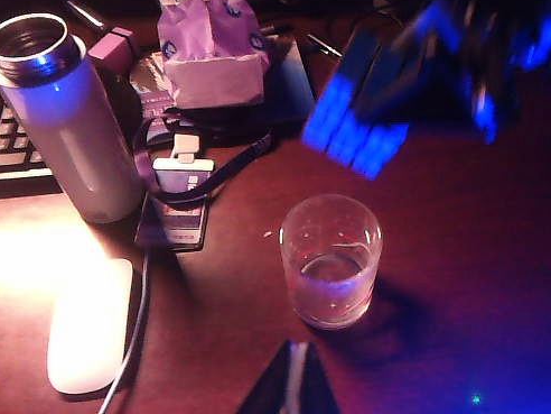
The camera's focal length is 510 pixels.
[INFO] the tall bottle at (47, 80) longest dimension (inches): 8.0
